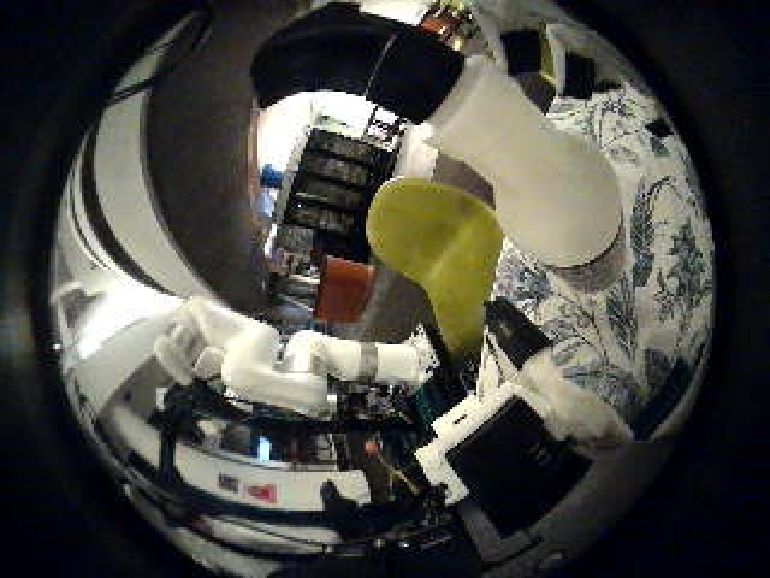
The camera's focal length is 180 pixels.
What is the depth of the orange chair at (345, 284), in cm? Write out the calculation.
True size ≈ 98.8 cm
Edges: (337, 320), (350, 262)
Size in pixels = √((350 − 337)² + (320 − 262)²) = 59 px
Distance = focal length × true size ÷ size in pixels = 180 × 98.8 ÷ 59 = 301.4 cm
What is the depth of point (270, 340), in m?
0.32
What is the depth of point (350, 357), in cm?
37.3
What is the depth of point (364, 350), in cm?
39.5
